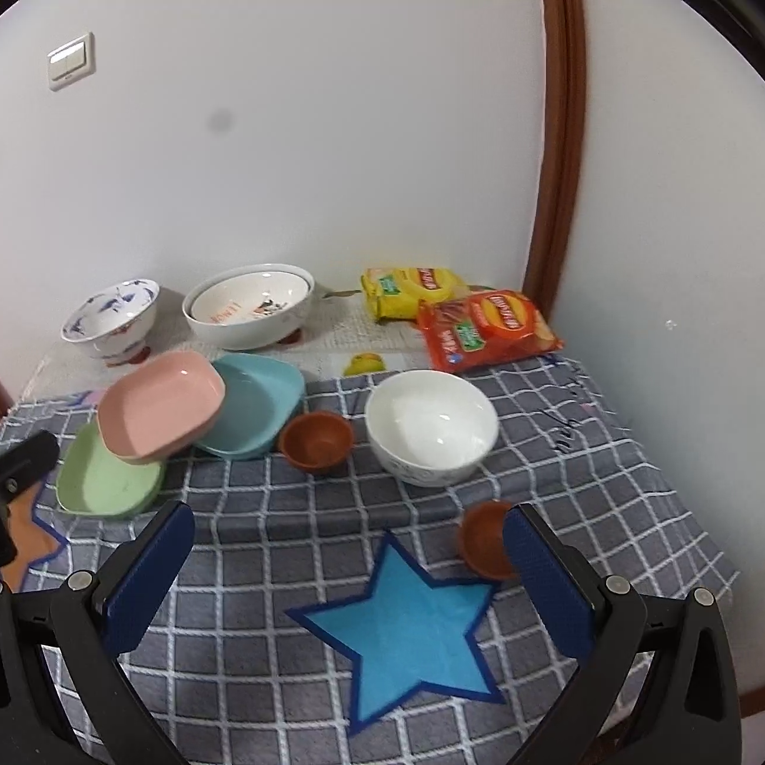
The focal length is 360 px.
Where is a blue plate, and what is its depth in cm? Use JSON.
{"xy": [265, 389], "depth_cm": 42.7}
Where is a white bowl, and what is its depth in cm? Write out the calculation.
Position in the image: (431, 426)
Opposite edges: (366, 428), (498, 428)
Size in pixels = 498 - 366 = 132 px
Real size ≈ 12.2 cm
Distance from the camera = focal length * real size / size in pixels = 360 * 12.2 / 132 = 33.3 cm
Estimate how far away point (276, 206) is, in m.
0.517
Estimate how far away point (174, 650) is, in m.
0.215
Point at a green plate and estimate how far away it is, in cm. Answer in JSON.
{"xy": [98, 484], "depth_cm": 33.1}
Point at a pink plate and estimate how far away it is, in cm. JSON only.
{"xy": [163, 405], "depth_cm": 37.6}
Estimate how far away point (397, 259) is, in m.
0.609
